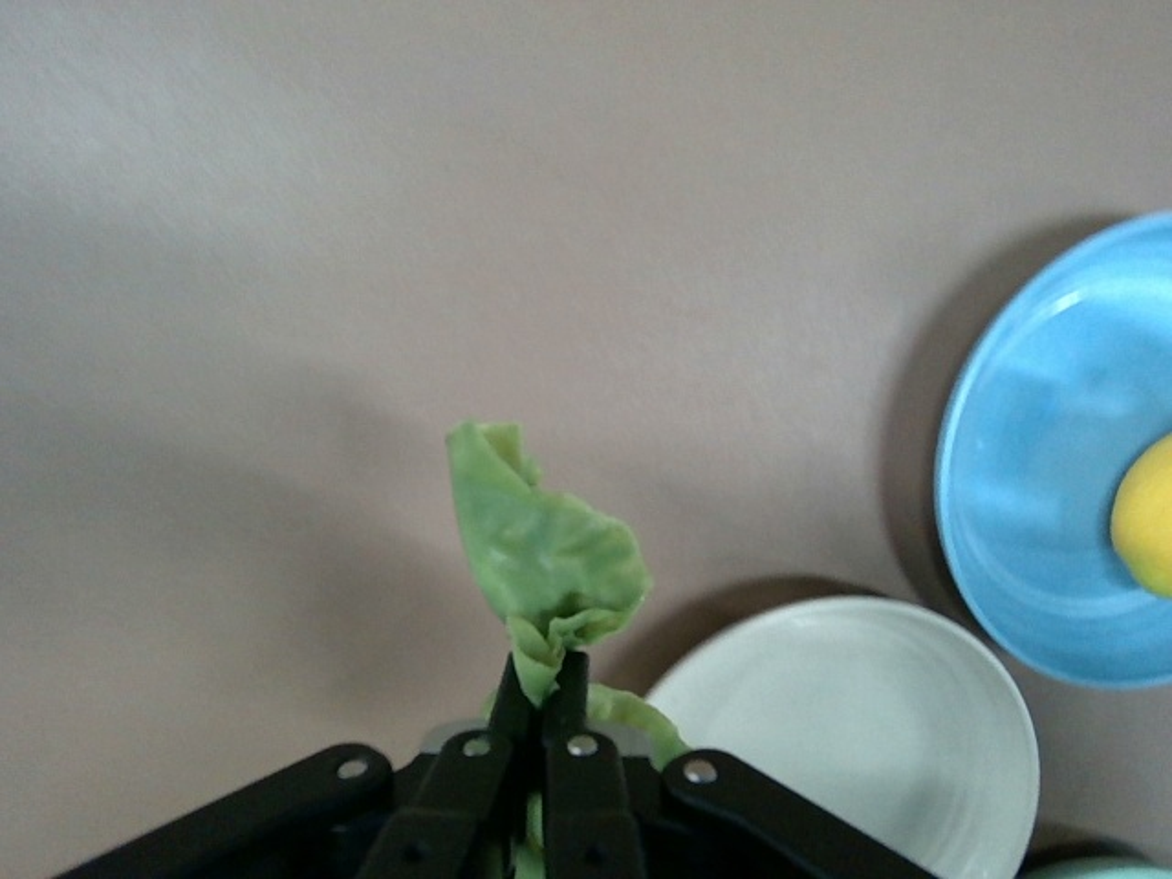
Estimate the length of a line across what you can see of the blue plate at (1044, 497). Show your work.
Physical size ≈ 17.1 cm
Edges: (1052, 262), (1052, 676)
Size in the image = 676 - 262 = 414 px
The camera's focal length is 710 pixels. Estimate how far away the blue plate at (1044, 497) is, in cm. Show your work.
Depth = focal length × physical size / size in the image = 710 × 17.1 / 414 = 29.3 cm
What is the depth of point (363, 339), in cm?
26.0
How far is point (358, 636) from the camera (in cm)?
28.0
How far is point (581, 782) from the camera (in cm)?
10.5
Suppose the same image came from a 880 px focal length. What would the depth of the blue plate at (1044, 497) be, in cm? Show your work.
Depth = focal length × physical size / size in the image = 880 × 17.1 / 414 = 36.3 cm
